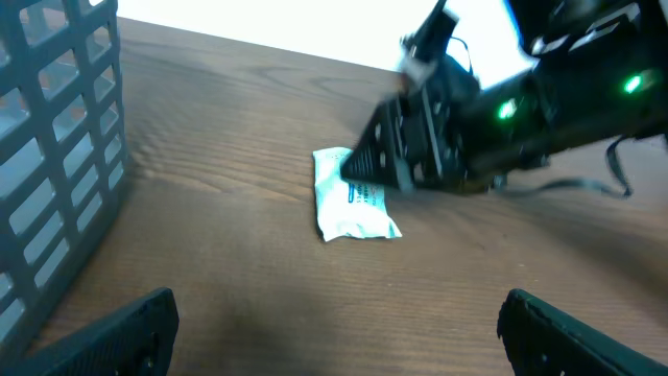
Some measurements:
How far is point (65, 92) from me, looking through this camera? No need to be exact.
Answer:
151 millimeters.
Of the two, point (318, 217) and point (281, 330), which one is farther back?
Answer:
Point (318, 217).
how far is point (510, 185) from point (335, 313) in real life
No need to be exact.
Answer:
301 millimeters.
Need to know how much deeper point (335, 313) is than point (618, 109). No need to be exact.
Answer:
84 millimeters.
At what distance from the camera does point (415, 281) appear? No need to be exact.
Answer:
286 millimeters.
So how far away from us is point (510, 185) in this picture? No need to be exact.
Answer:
428 millimeters.
